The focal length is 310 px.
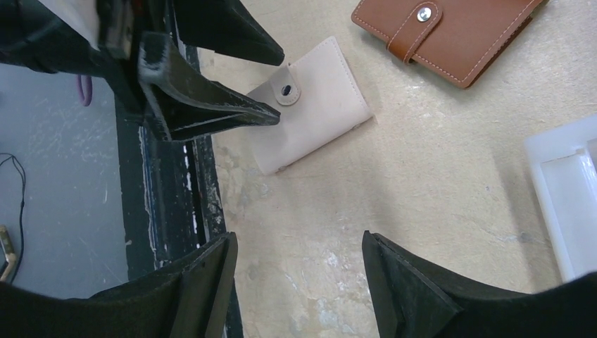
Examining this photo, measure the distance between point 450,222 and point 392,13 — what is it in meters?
0.155

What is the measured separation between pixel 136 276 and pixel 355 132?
29.2cm

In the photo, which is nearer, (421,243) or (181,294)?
(181,294)

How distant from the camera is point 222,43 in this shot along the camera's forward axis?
22.0 cm

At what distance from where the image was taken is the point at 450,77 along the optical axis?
0.654 feet

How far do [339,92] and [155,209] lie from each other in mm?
241

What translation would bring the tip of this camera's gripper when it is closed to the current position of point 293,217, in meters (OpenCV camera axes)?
(-0.007, 0.013, 0.117)

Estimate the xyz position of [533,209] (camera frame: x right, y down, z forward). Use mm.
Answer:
(143, 22, 188)

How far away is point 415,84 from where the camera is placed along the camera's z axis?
0.228 meters

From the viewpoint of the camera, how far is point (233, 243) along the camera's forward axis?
13.8 centimetres

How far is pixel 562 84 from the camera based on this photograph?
187 millimetres

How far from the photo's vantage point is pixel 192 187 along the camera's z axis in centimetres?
32.3

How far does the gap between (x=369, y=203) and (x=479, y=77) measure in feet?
0.379

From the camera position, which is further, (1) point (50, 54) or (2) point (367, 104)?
(2) point (367, 104)

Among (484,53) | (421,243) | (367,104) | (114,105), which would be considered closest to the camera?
(484,53)

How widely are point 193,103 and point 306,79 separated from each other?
124 millimetres

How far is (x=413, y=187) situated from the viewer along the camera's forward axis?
222 millimetres

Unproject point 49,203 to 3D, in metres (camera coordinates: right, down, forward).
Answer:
(-0.374, 0.044, 0.444)

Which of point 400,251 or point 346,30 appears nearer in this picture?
point 400,251

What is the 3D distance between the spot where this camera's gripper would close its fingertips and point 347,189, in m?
0.104

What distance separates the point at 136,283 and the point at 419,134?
201mm

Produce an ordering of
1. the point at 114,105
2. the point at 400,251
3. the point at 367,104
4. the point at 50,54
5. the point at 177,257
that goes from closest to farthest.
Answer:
the point at 400,251 → the point at 50,54 → the point at 367,104 → the point at 177,257 → the point at 114,105

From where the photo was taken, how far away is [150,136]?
357 mm

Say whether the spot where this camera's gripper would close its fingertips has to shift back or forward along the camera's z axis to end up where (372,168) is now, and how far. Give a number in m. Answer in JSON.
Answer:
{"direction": "forward", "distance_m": 0.089}

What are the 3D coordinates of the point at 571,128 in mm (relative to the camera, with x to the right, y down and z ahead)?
(127, -21, 144)

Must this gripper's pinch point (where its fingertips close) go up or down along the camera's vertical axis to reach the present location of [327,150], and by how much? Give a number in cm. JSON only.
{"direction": "up", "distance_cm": 4.5}

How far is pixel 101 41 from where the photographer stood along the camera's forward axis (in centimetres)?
12.7
